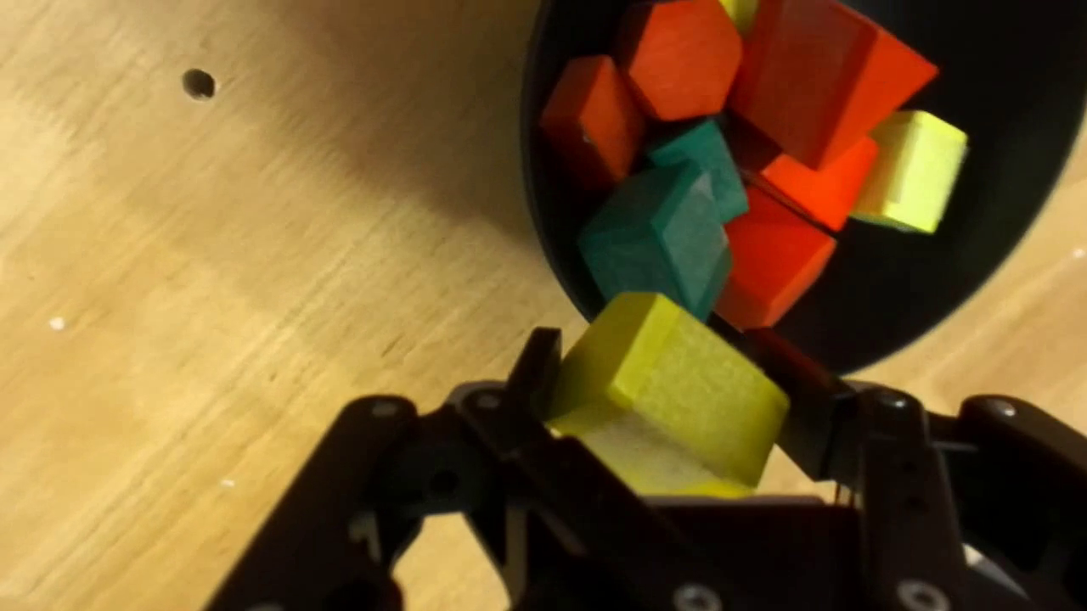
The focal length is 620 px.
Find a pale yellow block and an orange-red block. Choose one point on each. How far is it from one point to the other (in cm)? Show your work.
Pale yellow block: at (913, 174), depth: about 20.0 cm
Orange-red block: at (684, 60), depth: about 19.2 cm
Difference across the image: about 8.2 cm
Depth difference = 20.0 - 19.2 = 0.8 cm
Total distance = sqrt(difference across the image^2 + depth difference^2) = sqrt(8.2^2 + 0.8^2) = 8.2 cm
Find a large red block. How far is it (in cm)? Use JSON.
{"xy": [794, 81], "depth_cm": 18.1}
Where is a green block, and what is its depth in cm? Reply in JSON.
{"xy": [650, 233], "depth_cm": 17.0}
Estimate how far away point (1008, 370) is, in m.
0.308
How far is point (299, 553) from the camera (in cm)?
8.2
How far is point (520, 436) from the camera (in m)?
0.107
